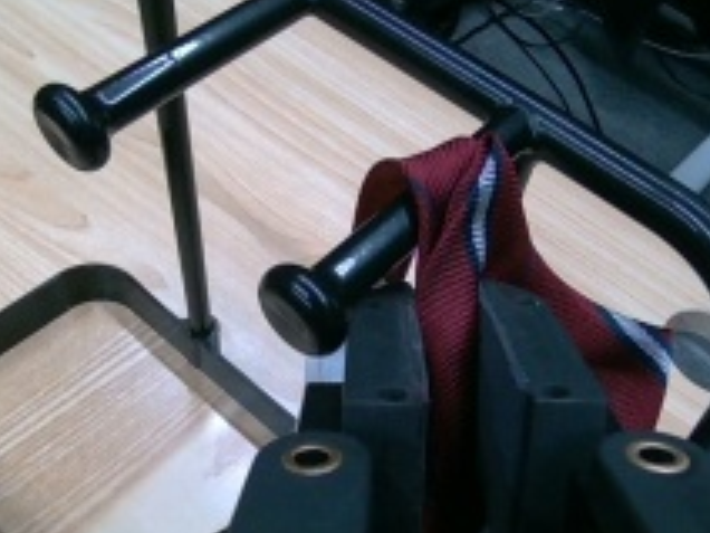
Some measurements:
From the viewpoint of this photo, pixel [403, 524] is 75 mm away.
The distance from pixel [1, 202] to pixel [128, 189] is 55 mm.
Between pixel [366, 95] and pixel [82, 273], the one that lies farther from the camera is pixel [366, 95].
